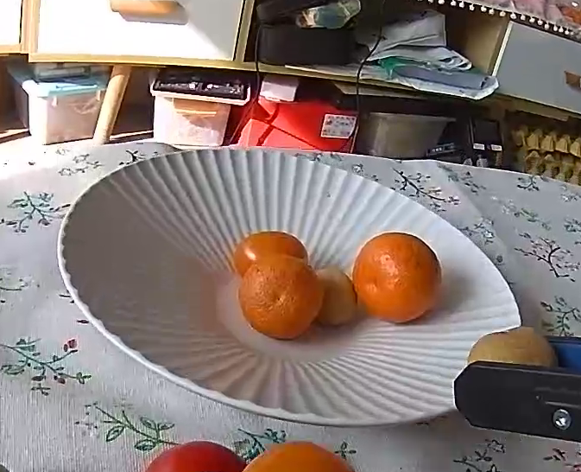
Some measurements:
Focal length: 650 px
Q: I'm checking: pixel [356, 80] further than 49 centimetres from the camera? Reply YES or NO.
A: YES
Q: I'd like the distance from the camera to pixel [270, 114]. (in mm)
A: Looks like 1225 millimetres.
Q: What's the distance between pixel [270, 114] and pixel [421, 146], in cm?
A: The distance is about 35 centimetres.
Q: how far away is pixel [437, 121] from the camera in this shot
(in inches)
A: Approximately 53 inches.
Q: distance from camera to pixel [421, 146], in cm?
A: It's roughly 137 centimetres from the lens.
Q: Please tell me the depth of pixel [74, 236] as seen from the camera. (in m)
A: I'd estimate 0.26 metres.
